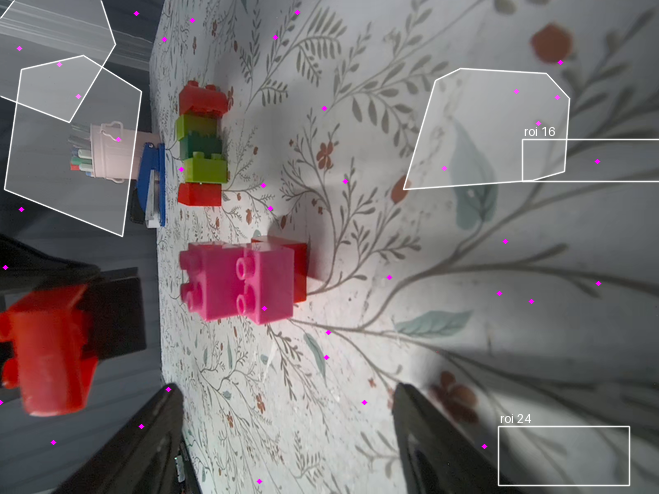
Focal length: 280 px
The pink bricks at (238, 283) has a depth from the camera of 13.4 cm.
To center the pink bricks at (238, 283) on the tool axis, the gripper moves 2.7 cm left and 1.2 cm up.
